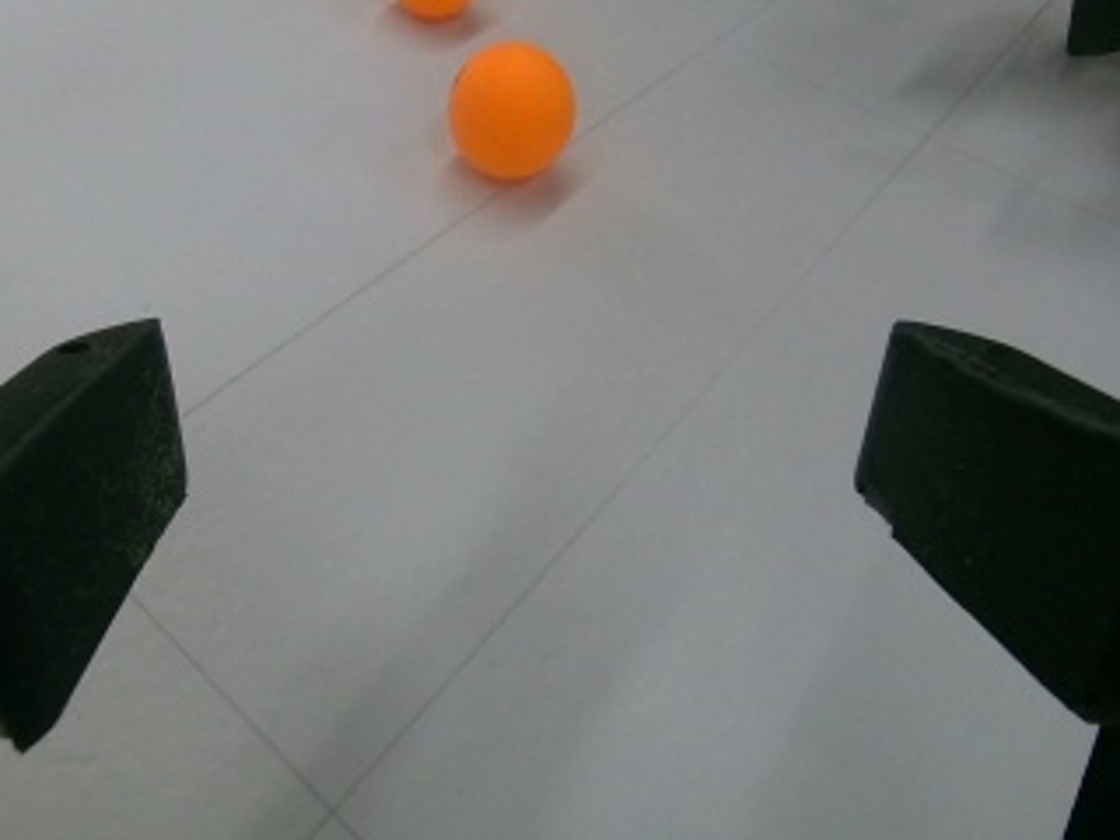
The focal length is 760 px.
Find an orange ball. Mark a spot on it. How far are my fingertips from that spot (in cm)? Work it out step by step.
Where the fingertips would meet: at (505, 387), depth ≈ 10.8 cm
Orange ball: at (512, 113), depth ≈ 22.3 cm
Ahead = object depth - fingertip depth = 22.3 - 10.8 = 11.5 cm
Right of the fingertips ≈ 0.7 cm
Down from the fingertips ≈ -8.6 cm
Straight-line distance = sqrt(ahead^2 + right^2 + down^2) = sqrt(11.5^2 + 0.7^2 + (-8.6)^2) = 14.4 cm
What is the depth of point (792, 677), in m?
0.161
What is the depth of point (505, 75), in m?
0.223
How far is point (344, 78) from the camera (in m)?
0.278
